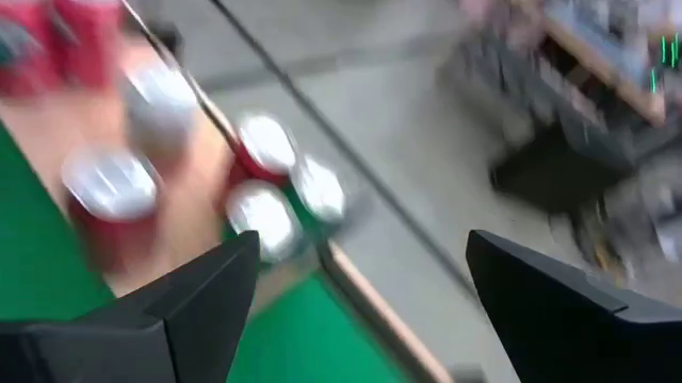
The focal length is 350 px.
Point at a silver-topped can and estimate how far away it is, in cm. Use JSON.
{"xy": [259, 212], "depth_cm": 27.8}
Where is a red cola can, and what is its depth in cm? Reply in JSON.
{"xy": [110, 179], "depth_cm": 24.3}
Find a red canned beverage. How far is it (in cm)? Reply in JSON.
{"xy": [86, 17], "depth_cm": 33.6}
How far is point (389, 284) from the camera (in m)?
1.51
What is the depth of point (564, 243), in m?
2.28
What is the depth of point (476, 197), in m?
2.15
